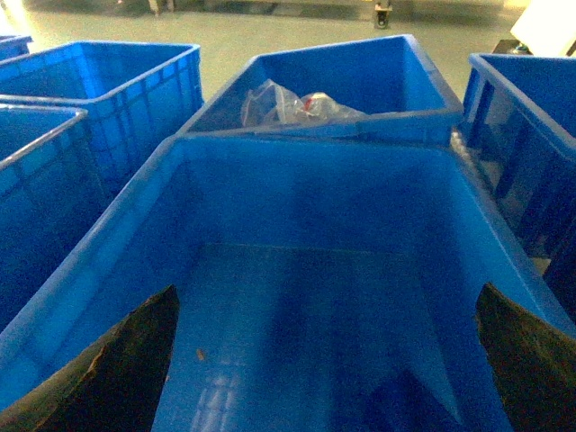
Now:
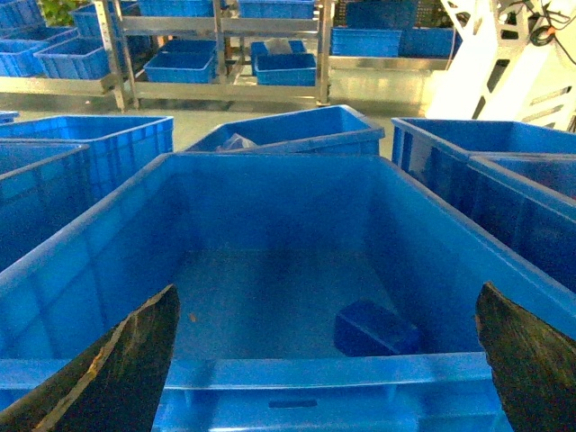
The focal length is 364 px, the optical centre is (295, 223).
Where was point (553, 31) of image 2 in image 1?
out of view
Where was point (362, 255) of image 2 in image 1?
[412, 266]
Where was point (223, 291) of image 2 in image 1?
[242, 311]
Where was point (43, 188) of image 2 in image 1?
[31, 182]
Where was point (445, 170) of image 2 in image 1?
[537, 155]
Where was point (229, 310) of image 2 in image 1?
[245, 343]
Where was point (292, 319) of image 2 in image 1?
[319, 364]
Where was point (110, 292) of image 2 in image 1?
hidden
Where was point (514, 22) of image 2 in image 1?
out of view
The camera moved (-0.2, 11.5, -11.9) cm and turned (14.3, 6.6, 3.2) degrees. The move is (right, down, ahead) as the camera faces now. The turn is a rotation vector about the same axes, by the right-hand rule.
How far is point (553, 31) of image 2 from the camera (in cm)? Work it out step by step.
Same point in image 1: out of view, so can't triangulate
Depth by eye ≈ 133.9 cm
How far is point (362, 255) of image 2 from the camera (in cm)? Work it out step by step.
Same point in image 1: (412, 266)
Lens distortion: small
Without the rotation = (412, 266) rotated by (-14.3, -6.6, -3.2) degrees = (377, 354)
Parallax in y = 354 − 255 = 99 px
Pixels from centre = 354 − 223 = 131 px
Depth = (focal length × move down − pixels from centre × move ahead) / parallax = (364 × 11.5 − 131 × (-11.9)) / 99 = (4186 − (-1558.9)) / 99 = 5744.9 / 99 = 58.0 cm
